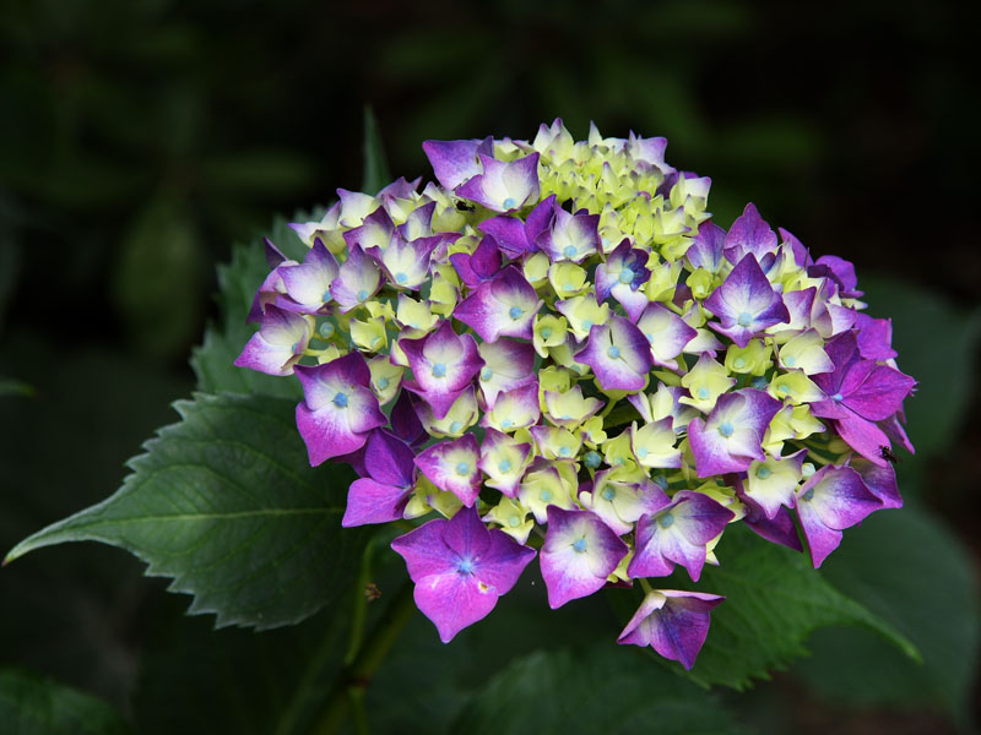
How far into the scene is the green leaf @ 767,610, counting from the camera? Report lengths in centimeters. Maybe 34.9 cm.
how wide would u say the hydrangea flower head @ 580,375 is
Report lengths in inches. It's about 5.4 in across.
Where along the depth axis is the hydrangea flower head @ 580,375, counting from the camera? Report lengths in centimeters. Maybe 30.4 cm.
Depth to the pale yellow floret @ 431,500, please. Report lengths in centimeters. 29.4 cm from the camera.
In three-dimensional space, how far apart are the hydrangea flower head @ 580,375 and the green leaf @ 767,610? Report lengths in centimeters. My estimate is 8.5 cm.
